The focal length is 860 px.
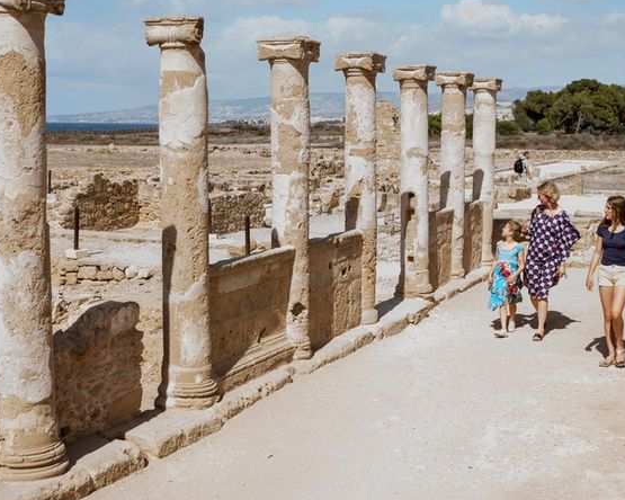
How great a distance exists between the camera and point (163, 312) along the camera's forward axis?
7613 millimetres

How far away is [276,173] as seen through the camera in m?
9.14

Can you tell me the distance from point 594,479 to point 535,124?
71022mm

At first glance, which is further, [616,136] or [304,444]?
[616,136]

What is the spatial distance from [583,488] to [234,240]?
41.1 ft

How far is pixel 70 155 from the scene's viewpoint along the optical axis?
178ft

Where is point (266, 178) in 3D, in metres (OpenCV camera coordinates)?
(-1.86, -2.89, 34.82)

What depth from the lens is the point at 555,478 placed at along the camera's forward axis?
21.3 ft

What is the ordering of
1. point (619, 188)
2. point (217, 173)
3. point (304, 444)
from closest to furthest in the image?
point (304, 444) < point (619, 188) < point (217, 173)

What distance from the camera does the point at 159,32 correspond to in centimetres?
730

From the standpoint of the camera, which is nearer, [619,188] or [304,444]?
[304,444]

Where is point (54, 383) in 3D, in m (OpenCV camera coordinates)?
(-1.85, 0.95, 6.23)

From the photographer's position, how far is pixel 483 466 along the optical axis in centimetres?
672

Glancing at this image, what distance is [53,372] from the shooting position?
622cm

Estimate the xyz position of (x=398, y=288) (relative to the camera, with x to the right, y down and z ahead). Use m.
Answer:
(1.23, 0.56, 12.42)

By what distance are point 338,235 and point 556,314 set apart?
3.68m

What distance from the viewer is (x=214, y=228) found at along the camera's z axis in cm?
2151

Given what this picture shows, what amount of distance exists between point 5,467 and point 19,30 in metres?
2.96

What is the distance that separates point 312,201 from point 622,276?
55.7 feet

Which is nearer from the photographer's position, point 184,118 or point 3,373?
point 3,373

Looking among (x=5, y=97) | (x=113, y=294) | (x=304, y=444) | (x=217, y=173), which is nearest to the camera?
(x=5, y=97)

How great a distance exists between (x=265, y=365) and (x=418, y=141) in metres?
4.88

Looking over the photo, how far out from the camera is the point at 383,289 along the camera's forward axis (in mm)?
13866
